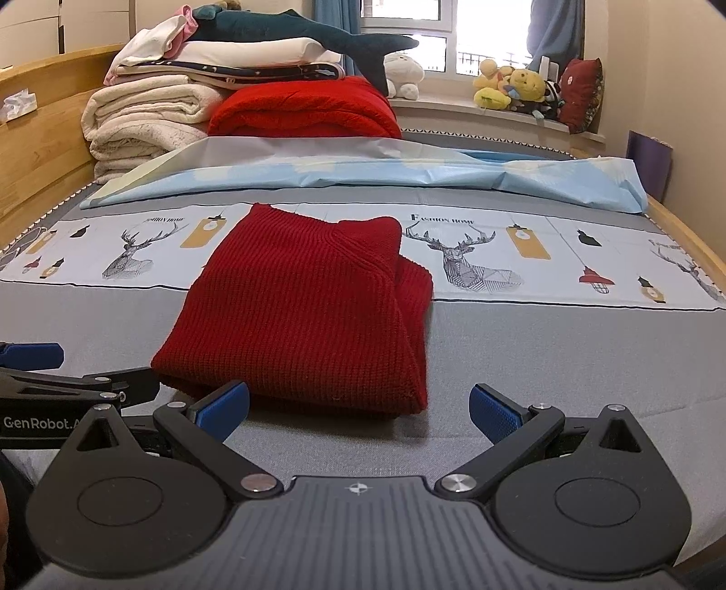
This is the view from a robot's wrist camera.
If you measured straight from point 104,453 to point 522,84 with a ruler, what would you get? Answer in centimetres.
I get 167.3 centimetres.
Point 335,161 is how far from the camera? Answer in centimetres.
Close to 87.6 centimetres.
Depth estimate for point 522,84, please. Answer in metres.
1.145 metres.
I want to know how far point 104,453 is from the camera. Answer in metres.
Looks like 0.055 metres.
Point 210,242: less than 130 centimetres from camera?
Yep
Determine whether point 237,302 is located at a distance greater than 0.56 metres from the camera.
Nope
